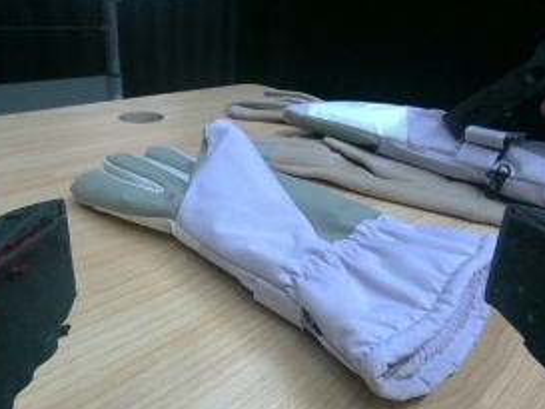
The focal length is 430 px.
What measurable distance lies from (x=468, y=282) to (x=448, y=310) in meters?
0.022

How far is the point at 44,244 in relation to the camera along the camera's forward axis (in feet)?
0.256

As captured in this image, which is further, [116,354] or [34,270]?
[116,354]

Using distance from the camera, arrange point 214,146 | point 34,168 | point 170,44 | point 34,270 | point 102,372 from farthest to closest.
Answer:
1. point 170,44
2. point 34,168
3. point 214,146
4. point 102,372
5. point 34,270

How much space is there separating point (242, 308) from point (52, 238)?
5.26 inches

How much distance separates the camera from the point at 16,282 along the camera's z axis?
0.228 feet

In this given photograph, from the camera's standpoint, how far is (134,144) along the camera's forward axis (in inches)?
15.58

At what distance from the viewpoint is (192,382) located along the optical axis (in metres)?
0.163

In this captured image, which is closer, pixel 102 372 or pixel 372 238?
pixel 102 372

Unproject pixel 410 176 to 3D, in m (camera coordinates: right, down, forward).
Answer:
(0.107, -0.022, 0.349)

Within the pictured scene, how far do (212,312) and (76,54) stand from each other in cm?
118.2

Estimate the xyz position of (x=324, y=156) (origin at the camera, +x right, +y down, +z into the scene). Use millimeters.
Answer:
(43, -40, 370)

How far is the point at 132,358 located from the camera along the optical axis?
17.0cm

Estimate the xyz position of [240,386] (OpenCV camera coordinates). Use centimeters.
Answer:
(-1.2, 6.9, 16.4)

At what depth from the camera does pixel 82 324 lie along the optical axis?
0.601ft

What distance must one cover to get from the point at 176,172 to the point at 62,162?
0.396ft

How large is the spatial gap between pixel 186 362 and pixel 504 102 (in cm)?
27.7

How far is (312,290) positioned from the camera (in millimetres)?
176

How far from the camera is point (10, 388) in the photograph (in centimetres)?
6.9

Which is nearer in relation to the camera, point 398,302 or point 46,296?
point 46,296

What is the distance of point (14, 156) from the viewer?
0.346m

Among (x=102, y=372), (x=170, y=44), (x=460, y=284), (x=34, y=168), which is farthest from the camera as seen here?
(x=170, y=44)

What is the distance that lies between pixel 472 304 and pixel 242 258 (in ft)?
0.327
